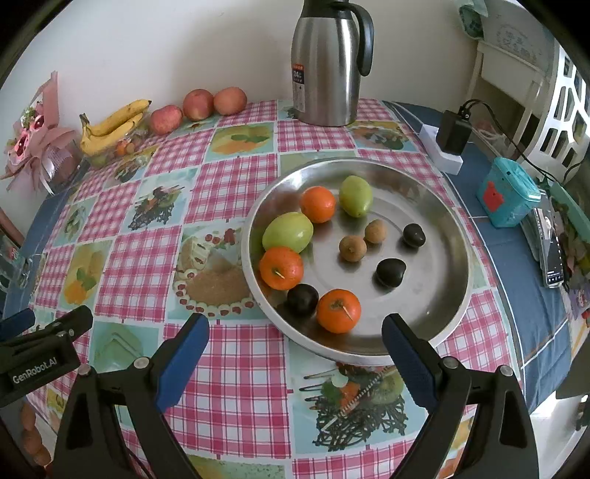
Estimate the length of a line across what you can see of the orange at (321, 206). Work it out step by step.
Actual span ≈ 4.0 cm
Opposite edges: (305, 190), (331, 217)
Span in the image = √((331 - 305)² + (217 - 190)²) = 37 px
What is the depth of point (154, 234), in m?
0.256
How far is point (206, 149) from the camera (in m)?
0.344
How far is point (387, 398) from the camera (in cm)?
15.0
